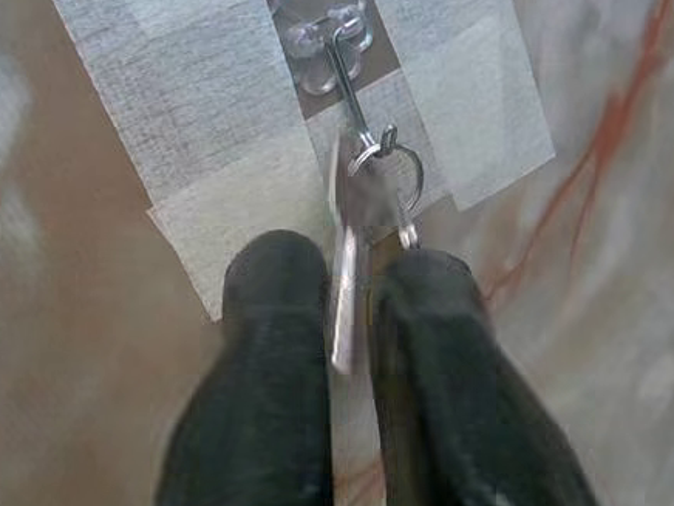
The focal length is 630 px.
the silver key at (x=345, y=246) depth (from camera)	14.0 cm
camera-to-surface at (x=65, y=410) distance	11.9 cm
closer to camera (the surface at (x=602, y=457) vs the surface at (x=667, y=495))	The surface at (x=602, y=457)
